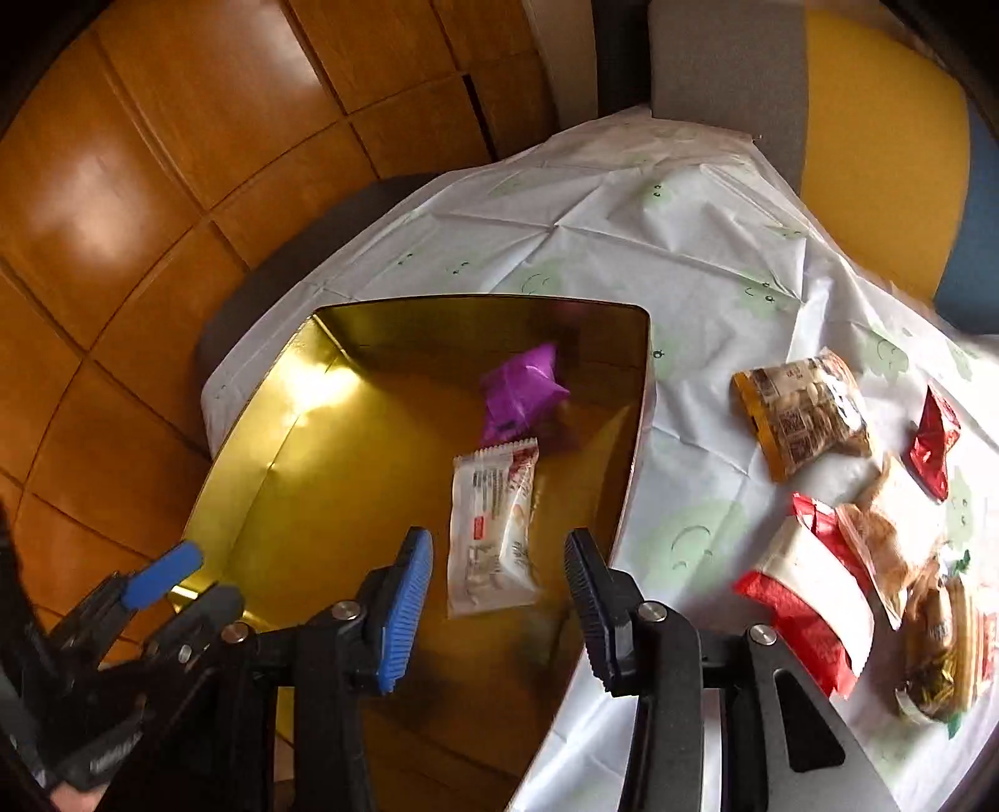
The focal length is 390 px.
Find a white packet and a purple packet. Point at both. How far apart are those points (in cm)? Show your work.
White packet: pixel (492, 531), depth ~ 17.5 cm
Purple packet: pixel (521, 390), depth ~ 20.4 cm
Gap across the image ~ 7.1 cm
Depth gap = 20.4 - 17.5 = 2.9 cm
Total distance = sqrt(gap across the image**2 + depth gap**2) = sqrt(7.1**2 + 2.9**2) = 7.7 cm
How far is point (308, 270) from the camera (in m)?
0.49
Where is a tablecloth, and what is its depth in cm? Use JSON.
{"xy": [624, 237], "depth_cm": 30.4}
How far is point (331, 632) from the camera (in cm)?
6.7
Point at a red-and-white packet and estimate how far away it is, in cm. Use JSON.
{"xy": [805, 599], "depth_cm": 11.0}
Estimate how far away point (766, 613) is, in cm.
14.0
